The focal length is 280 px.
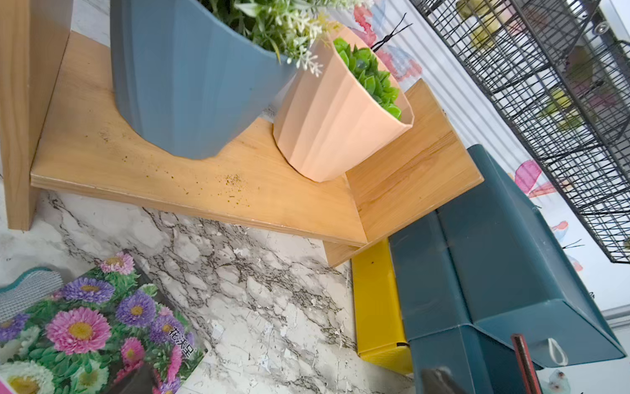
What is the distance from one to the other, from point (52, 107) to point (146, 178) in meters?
0.075

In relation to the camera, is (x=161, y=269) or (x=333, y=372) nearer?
(x=161, y=269)

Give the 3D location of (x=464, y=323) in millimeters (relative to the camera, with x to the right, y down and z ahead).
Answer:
(143, 117, 283)

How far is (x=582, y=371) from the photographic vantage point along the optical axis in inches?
26.57

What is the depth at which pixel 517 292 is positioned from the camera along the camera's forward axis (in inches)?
10.34

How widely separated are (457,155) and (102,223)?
1.178ft

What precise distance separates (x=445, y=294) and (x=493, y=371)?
169mm

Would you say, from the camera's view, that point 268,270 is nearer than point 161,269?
No

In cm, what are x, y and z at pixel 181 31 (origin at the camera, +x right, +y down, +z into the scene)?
(-7.4, -8.5, 15.5)

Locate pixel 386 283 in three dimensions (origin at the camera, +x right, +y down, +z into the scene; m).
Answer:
(0.091, 0.108, 0.373)

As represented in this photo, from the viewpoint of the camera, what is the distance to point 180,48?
16.2cm

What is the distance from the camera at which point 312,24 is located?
0.159 m

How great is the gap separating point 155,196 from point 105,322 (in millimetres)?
94

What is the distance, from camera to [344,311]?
1.280 ft

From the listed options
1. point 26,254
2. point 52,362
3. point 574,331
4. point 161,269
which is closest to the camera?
point 52,362

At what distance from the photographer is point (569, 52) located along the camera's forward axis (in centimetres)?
41.2

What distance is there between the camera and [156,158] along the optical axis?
0.222 m

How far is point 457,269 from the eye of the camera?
1.050 ft

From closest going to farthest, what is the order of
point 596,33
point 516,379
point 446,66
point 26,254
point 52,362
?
point 52,362 < point 26,254 < point 516,379 < point 596,33 < point 446,66

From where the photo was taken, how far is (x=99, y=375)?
0.166 metres

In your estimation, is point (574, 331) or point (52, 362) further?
point (574, 331)

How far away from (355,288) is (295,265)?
4.11 inches

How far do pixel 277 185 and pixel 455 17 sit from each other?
0.347 m
